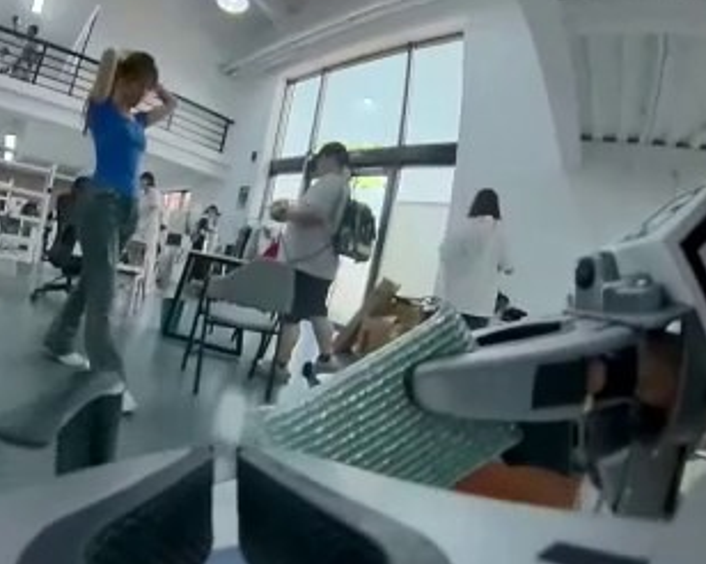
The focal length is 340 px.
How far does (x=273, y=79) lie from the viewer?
5.96 metres

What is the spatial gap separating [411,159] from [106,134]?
13.407 feet

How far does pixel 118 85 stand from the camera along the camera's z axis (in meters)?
1.16

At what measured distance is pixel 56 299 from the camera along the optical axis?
93.54 inches

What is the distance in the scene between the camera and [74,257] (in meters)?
2.25

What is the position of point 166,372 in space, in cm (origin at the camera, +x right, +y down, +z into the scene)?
(-107.8, 56.0, 179.7)

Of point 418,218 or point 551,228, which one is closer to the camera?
point 551,228

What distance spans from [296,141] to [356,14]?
2.35m

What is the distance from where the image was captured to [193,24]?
5277 mm

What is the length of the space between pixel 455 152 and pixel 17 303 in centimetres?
499.9

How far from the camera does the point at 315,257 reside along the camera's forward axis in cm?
230.4

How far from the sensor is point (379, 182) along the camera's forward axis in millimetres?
5014

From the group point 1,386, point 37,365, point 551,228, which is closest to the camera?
point 1,386

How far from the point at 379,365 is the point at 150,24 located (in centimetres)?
741.8

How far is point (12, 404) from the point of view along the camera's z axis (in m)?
0.84

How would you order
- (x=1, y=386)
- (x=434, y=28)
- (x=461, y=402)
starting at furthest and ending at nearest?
(x=434, y=28), (x=1, y=386), (x=461, y=402)

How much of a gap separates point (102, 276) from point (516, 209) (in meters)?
3.75

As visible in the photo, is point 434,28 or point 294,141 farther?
point 294,141

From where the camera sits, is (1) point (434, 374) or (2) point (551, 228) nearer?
(1) point (434, 374)

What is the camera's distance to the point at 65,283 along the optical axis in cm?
242.5

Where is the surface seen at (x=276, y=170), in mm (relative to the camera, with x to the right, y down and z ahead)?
(-1339, -2072, 6096)

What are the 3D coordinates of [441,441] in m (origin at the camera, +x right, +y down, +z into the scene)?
(0.047, 0.078, 0.171)

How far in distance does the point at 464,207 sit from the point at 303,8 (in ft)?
15.42
